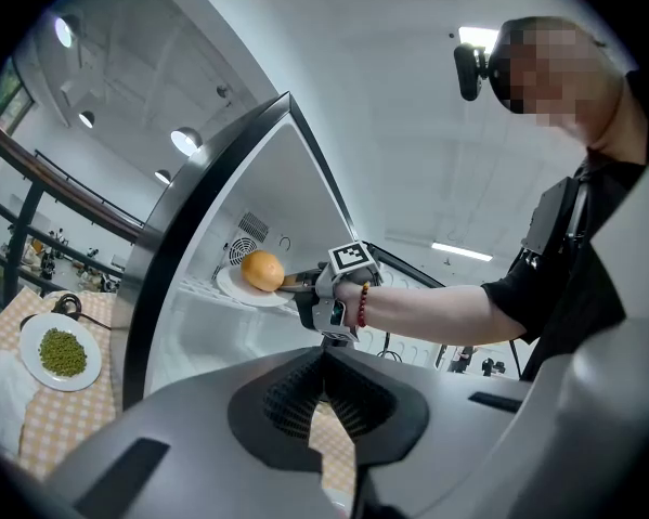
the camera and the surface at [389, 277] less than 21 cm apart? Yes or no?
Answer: No.
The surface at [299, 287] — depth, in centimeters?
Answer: 29.2
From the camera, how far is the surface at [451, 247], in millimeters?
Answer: 2780
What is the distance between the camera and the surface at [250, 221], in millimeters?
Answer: 386
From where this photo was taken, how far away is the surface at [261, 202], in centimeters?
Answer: 37.0
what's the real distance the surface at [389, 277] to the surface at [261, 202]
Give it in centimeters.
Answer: 40.7
